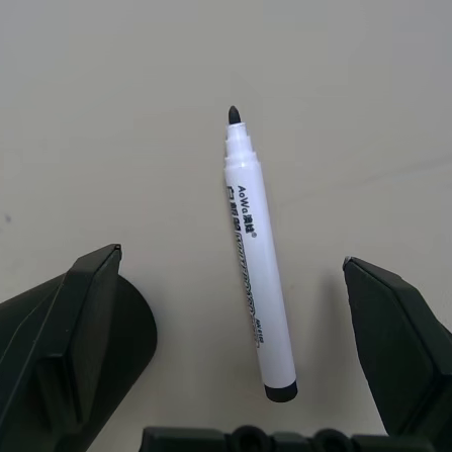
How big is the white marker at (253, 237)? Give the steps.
Physical span ~ 12.2 cm
Edge pixels: (231, 106), (281, 401)
Span in pixels = sqrt((281 - 231)**2 + (401 - 106)**2) = 299 px
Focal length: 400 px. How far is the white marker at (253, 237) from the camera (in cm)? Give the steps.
Distance = focal length * physical span / span in pixels = 400 * 12.2 / 299 = 16.3 cm
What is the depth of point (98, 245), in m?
0.192
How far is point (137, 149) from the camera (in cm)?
17.0
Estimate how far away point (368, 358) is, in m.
0.106
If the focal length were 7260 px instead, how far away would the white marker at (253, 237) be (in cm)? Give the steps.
Distance = focal length * physical span / span in pixels = 7260 * 12.2 / 299 = 296.2 cm
